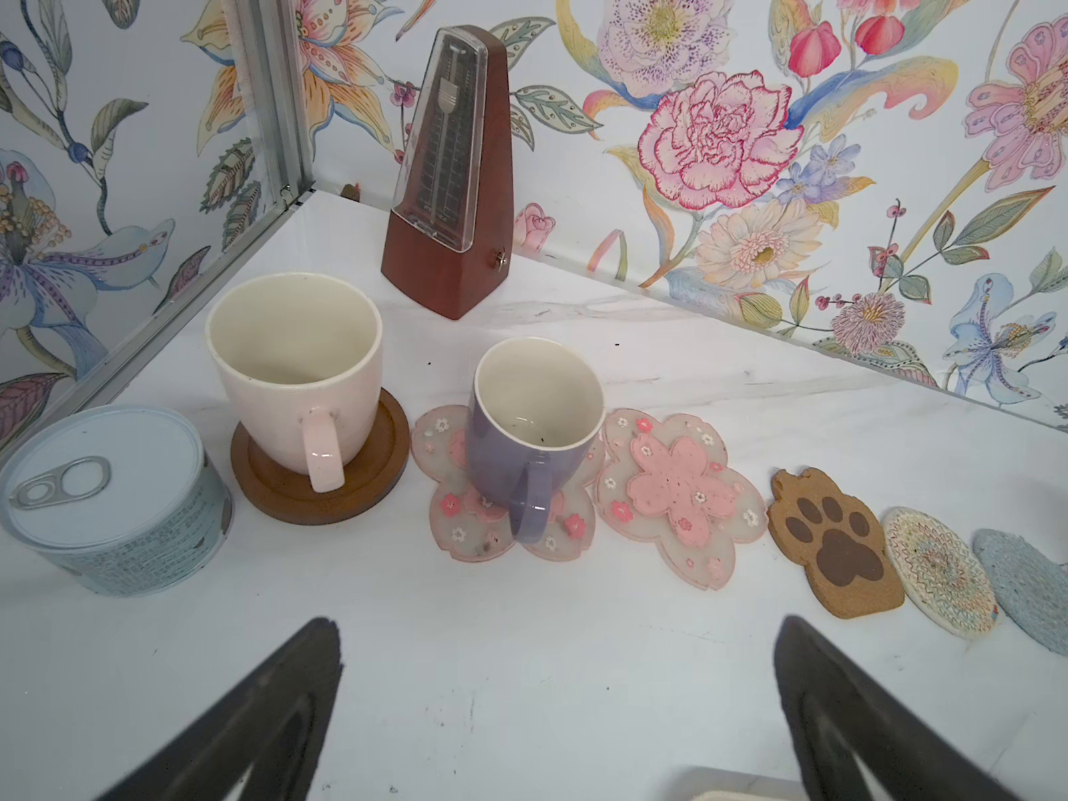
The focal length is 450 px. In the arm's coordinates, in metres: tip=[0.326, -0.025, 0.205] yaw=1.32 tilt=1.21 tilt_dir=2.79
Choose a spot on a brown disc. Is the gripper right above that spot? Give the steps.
Brown disc: at (255, 486)
Going straight down, the gripper lands at: (457, 755)
Gap right in the image ≈ -0.142 m
Gap up in the image ≈ 0.122 m
Image right, in the arm's axes = (cos(yaw), sin(yaw)) = (cos(1.32), sin(1.32)) = (0.248, 0.969)
Image up, in the arm's axes = (-sin(yaw), cos(yaw)) = (-0.969, 0.248)
Move = gap right × image right + gap up × image up = -0.142 × (0.248, 0.969) + 0.122 × (-0.969, 0.248) = (-0.153, -0.107) m
Goal = tip + move = (0.326, -0.025) + (-0.153, -0.107) = (0.173, -0.132) m
Distance to move = √((-0.153)² + (-0.107)²) = 0.187 m
Lined up (within 0.02 m)? 0.187 ≥ 0.02, so no
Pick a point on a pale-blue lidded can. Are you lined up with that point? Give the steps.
Pale-blue lidded can: at (111, 499)
Going straight down, the gripper lands at: (457, 755)
Gap right in the image ≈ -0.178 m
Gap up in the image ≈ 0.081 m
Image right, in the arm's axes = (cos(yaw), sin(yaw)) = (cos(1.32), sin(1.32)) = (0.248, 0.969)
Image up, in the arm's axes = (-sin(yaw), cos(yaw)) = (-0.969, 0.248)
Move = gap right × image right + gap up × image up = -0.178 × (0.248, 0.969) + 0.081 × (-0.969, 0.248) = (-0.123, -0.152) m
Goal = tip + move = (0.326, -0.025) + (-0.123, -0.152) = (0.203, -0.177) m
Distance to move = √((-0.123)² + (-0.152)²) = 0.196 m
Lined up (within 0.02 m)? 0.196 ≥ 0.02, so no
